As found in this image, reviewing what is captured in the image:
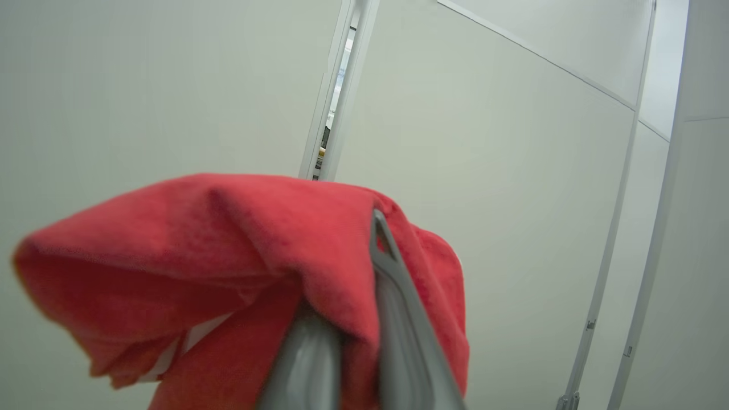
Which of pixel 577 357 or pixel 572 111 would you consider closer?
pixel 572 111

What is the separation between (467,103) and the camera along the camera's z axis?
72.2cm

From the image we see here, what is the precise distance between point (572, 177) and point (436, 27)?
640 mm

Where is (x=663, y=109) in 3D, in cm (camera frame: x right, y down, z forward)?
(106.2, -33.3, 91.4)

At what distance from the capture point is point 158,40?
49.2 centimetres

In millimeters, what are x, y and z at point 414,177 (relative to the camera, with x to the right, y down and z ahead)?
(131, -66, 698)

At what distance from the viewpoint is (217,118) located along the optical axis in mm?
539

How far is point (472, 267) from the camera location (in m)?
0.782

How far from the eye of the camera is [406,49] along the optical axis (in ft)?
2.140

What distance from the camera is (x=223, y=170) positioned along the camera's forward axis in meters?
0.551

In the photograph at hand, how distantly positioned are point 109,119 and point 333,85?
422 millimetres

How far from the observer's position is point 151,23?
486mm

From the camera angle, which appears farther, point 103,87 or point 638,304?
point 638,304

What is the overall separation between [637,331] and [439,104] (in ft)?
2.970

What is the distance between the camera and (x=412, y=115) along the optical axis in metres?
0.676

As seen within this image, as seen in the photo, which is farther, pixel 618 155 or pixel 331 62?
pixel 618 155

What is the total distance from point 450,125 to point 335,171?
325 mm
